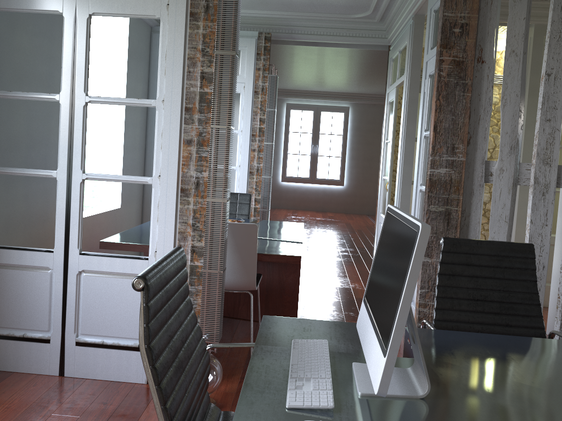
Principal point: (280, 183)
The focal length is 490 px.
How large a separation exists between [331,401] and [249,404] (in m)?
0.20

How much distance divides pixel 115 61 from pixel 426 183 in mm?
1821

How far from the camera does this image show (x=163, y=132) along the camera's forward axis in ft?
8.79

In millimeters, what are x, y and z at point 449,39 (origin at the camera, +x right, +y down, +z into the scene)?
(856, -729, 2465)

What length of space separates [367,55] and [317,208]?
5463 mm

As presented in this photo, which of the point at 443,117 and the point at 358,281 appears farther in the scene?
the point at 358,281

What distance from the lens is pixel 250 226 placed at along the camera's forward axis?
9.92 feet

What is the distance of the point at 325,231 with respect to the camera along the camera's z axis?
9.06 meters

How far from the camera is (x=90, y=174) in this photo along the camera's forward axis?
2736mm

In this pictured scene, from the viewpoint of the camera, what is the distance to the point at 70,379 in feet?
9.12

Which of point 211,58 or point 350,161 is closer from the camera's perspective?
point 211,58

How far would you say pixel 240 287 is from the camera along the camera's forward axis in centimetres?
317

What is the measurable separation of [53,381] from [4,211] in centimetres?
101

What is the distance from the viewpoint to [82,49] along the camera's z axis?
2.69 meters

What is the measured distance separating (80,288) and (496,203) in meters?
2.34

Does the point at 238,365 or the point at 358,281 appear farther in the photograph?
the point at 358,281

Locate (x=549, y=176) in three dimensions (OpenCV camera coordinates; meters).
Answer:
(1.39, -0.03, 2.51)

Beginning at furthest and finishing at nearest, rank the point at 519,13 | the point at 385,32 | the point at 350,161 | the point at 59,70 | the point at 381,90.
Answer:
the point at 350,161 → the point at 381,90 → the point at 385,32 → the point at 59,70 → the point at 519,13

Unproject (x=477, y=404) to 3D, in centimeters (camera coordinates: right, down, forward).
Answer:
(51, 58, 128)

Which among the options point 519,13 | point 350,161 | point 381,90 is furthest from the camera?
point 350,161

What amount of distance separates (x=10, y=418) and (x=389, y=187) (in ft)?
13.5

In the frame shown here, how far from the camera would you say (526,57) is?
250cm

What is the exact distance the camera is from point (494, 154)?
5947 millimetres
